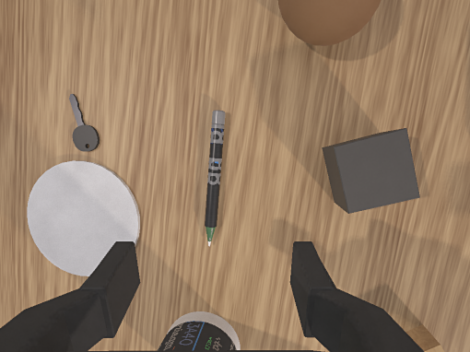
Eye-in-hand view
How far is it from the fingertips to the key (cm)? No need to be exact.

19

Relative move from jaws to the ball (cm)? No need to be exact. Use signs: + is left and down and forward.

-6, -12, 8

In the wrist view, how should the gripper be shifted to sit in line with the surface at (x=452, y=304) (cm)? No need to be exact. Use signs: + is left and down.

-18, 9

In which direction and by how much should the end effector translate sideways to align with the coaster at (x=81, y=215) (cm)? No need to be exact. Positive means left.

13

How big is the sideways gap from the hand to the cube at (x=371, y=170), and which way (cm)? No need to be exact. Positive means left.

-10

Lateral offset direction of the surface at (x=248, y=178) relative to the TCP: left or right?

right

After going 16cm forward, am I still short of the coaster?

no

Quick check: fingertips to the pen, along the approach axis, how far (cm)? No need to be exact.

11

